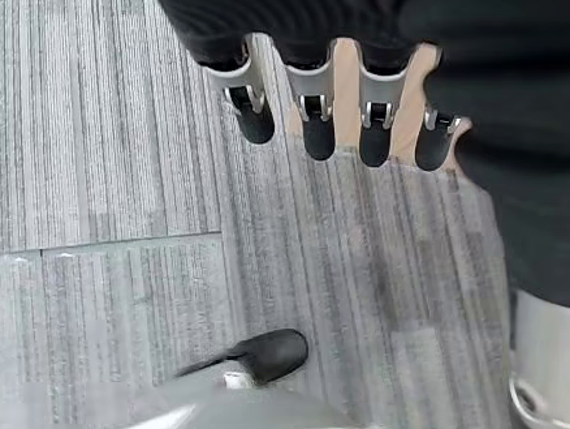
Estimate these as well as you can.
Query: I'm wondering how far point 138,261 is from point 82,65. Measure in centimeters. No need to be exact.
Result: roughly 31 centimeters
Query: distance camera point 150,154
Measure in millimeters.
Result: roughly 653 millimeters
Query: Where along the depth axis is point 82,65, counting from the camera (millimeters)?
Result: roughly 686 millimeters
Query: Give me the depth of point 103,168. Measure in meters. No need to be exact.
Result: roughly 0.64 meters
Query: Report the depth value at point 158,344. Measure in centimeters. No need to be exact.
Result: roughly 58 centimeters
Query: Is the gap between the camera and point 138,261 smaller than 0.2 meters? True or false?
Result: false
